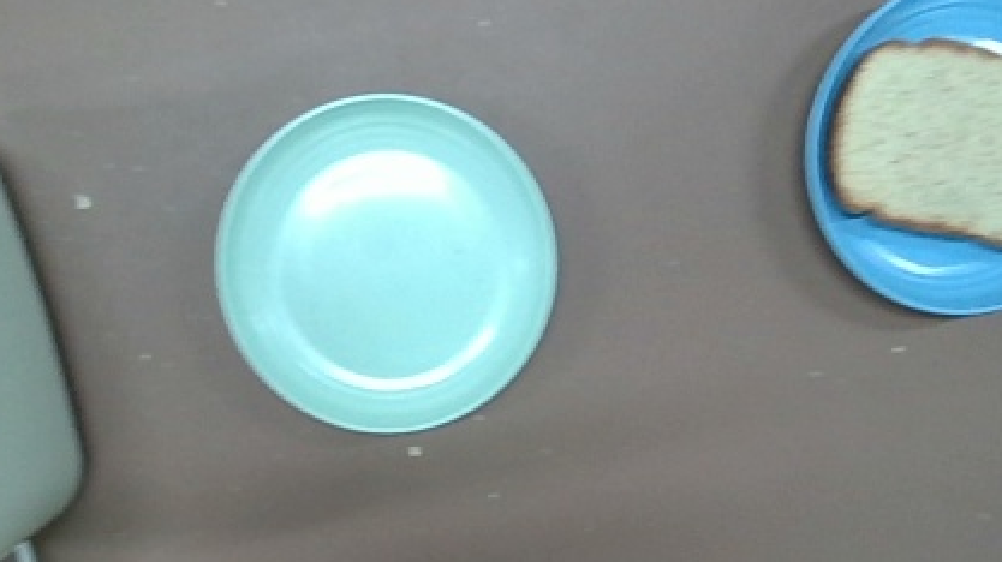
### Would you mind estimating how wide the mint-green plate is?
About 20.1 centimetres

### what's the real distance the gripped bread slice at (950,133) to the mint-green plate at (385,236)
About 34.0 centimetres

